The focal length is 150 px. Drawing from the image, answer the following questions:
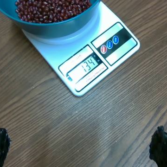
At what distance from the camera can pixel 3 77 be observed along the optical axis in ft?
0.890

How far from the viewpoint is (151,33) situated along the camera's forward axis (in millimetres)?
294

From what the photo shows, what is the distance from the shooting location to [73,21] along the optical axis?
0.191m

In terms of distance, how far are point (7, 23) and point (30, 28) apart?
0.143m

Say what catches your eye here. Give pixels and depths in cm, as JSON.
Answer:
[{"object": "scale", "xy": [119, 28], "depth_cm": 27.3}, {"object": "bowl", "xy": [54, 28], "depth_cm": 19.3}]

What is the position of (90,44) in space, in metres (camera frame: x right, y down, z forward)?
(0.012, -0.068, 0.263)

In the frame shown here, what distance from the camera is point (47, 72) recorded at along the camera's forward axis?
0.273 metres

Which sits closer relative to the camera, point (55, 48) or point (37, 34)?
point (37, 34)

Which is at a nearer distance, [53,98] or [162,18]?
[53,98]

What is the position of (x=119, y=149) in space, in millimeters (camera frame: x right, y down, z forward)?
(59, 106, 242)

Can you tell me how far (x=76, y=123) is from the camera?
0.251m

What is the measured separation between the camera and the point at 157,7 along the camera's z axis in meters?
0.309

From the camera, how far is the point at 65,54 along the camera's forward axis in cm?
25.9

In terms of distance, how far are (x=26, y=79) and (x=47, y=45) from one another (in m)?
0.071

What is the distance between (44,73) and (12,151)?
0.456ft

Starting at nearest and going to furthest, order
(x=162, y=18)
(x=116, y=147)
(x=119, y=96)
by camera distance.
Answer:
(x=116, y=147)
(x=119, y=96)
(x=162, y=18)

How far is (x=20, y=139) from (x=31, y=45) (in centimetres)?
17.1

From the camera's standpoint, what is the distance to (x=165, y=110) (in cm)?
25.7
